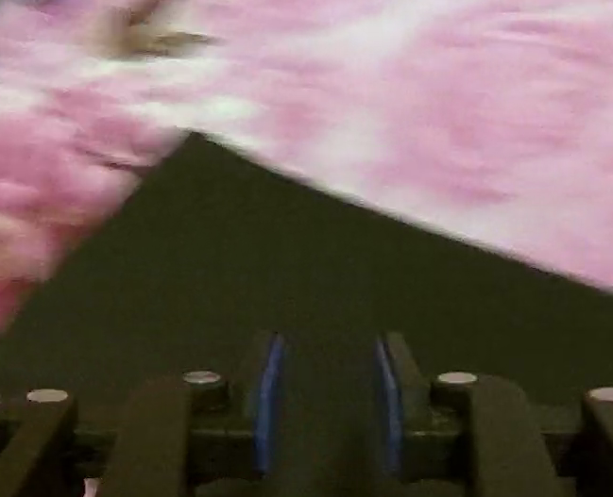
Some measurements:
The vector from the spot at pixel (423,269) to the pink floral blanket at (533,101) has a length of 98 millimetres.
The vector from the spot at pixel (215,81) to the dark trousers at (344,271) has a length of 120 millimetres.
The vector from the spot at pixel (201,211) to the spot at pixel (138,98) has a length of 79 millimetres.
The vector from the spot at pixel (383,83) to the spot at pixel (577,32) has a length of 100 millimetres.
